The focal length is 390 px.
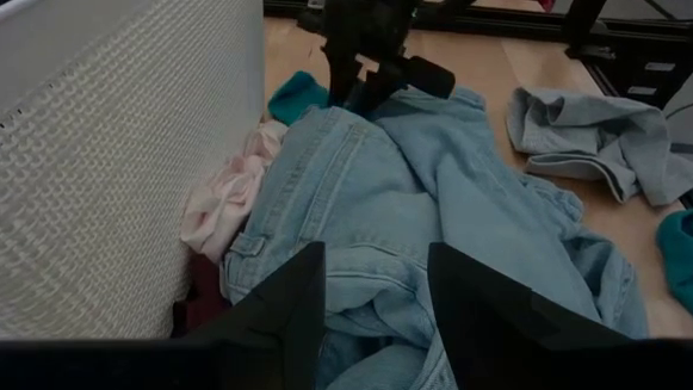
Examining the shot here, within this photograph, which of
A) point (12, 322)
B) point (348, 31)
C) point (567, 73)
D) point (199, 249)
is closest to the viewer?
point (12, 322)

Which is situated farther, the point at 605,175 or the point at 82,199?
the point at 605,175

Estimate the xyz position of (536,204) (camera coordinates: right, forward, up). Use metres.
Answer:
(0.147, 0.299, -0.007)

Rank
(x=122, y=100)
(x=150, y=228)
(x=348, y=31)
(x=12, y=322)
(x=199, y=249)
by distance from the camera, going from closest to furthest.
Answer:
(x=12, y=322), (x=122, y=100), (x=150, y=228), (x=199, y=249), (x=348, y=31)

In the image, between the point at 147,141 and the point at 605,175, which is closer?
the point at 147,141

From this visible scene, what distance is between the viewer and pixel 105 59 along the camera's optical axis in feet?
0.504

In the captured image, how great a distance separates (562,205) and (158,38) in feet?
1.147

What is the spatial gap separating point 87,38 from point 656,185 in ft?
1.558

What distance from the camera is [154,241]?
0.212m

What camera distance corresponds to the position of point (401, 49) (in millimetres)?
384

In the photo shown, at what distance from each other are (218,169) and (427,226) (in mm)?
164

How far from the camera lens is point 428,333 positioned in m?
0.195

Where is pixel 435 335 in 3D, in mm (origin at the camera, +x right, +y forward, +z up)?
(44, 188, -68)

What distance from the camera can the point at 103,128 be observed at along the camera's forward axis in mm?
158

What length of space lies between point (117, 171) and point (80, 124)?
31mm

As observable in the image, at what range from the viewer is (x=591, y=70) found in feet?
1.907

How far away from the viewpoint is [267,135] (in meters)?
0.372

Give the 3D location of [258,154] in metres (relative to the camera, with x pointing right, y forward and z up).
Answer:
(-0.083, 0.364, 0.038)

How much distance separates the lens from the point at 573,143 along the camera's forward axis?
41.2 centimetres

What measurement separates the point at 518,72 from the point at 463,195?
1.228 feet

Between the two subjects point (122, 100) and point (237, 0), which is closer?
point (122, 100)

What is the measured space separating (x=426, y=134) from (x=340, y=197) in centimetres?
11.6

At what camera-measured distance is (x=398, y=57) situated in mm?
374
